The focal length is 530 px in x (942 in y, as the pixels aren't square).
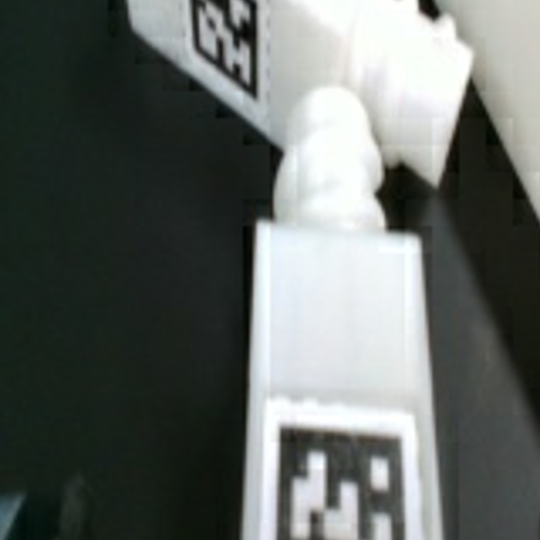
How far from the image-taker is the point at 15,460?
0.377 feet

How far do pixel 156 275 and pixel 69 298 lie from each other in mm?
20

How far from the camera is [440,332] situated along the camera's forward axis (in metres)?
0.124

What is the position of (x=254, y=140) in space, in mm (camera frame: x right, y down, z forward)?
(-4, -19, 141)

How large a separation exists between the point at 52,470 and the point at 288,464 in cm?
5.8

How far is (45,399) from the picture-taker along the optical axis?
119mm

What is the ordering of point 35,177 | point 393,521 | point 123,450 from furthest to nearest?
point 35,177 → point 123,450 → point 393,521

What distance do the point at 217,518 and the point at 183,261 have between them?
0.121ft

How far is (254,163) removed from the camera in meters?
0.139

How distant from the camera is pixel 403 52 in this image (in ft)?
0.391

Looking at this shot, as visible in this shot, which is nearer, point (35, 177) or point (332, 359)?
point (332, 359)

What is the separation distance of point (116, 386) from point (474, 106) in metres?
0.102

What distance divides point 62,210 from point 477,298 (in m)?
0.102

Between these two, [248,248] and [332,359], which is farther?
[248,248]

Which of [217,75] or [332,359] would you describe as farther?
[217,75]

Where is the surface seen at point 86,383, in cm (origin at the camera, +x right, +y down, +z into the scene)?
(-4.0, 1.4, 12.0)

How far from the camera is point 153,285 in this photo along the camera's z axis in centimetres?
12.8

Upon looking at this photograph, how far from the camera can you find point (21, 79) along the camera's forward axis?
5.80 inches

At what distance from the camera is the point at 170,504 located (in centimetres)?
11.2

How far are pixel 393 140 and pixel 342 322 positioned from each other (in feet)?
0.144

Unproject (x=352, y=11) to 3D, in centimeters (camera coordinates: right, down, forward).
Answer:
(1.8, -3.2, 11.4)

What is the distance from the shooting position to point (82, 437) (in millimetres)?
116

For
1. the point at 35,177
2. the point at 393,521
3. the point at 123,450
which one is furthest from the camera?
the point at 35,177
